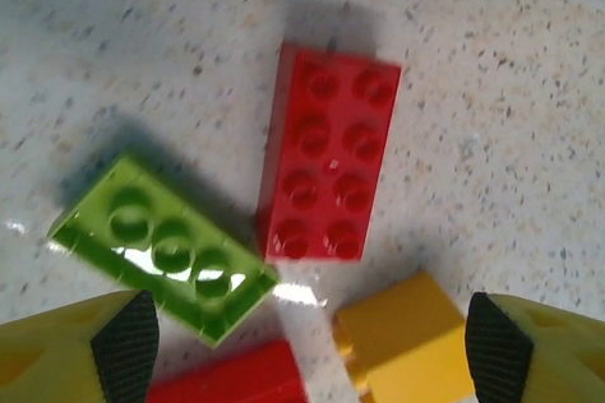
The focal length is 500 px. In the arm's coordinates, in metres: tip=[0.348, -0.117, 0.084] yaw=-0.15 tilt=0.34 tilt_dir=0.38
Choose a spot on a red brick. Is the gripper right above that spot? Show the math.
Red brick: at (332, 152)
Going straight down, the gripper lands at: (249, 182)
Gap right in the image ≈ 0.022 m
Gap up in the image ≈ 0.013 m
Image right, in the arm's axes = (cos(yaw), sin(yaw)) = (cos(-0.15), sin(-0.15)) = (0.989, -0.149)
Image up, in the arm's axes = (-sin(yaw), cos(yaw)) = (0.149, 0.989)
Move = gap right * image right + gap up * image up = 0.022 * (0.989, -0.149) + 0.013 * (0.149, 0.989) = (0.024, 0.010) m
Target = tip + move = (0.348, -0.117) + (0.024, 0.010) = (0.372, -0.107) m
Distance to move = sqrt(0.024^2 + 0.010^2) = 0.026 m
Lined up (within 0.02 m)? 0.026 >= 0.02, so no
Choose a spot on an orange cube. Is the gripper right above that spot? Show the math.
Orange cube: at (400, 351)
Going straight down, the gripper lands at: (249, 182)
Gap right in the image ≈ 0.044 m
Gap up in the image ≈ -0.054 m
Image right, in the arm's axes = (cos(yaw), sin(yaw)) = (cos(-0.15), sin(-0.15)) = (0.989, -0.149)
Image up, in the arm's axes = (-sin(yaw), cos(yaw)) = (0.149, 0.989)
Move = gap right * image right + gap up * image up = 0.044 * (0.989, -0.149) + (-0.054) * (0.149, 0.989) = (0.035, -0.060) m
Target = tip + move = (0.348, -0.117) + (0.035, -0.060) = (0.383, -0.177) m
Distance to move = sqrt(0.035^2 + (-0.060)^2) = 0.069 m
Lined up (within 0.02 m)? 0.069 >= 0.02, so no
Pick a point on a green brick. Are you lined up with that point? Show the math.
Green brick: at (165, 245)
Going straight down, the gripper lands at: (249, 182)
Gap right in the image ≈ -0.027 m
Gap up in the image ≈ -0.015 m
Image right, in the arm's axes = (cos(yaw), sin(yaw)) = (cos(-0.15), sin(-0.15)) = (0.989, -0.149)
Image up, in the arm's axes = (-sin(yaw), cos(yaw)) = (0.149, 0.989)
Move = gap right * image right + gap up * image up = -0.027 * (0.989, -0.149) + (-0.015) * (0.149, 0.989) = (-0.029, -0.011) m
Target = tip + move = (0.348, -0.117) + (-0.029, -0.011) = (0.319, -0.128) m
Distance to move = sqrt((-0.029)^2 + (-0.011)^2) = 0.031 m
Lined up (within 0.02 m)? 0.031 >= 0.02, so no
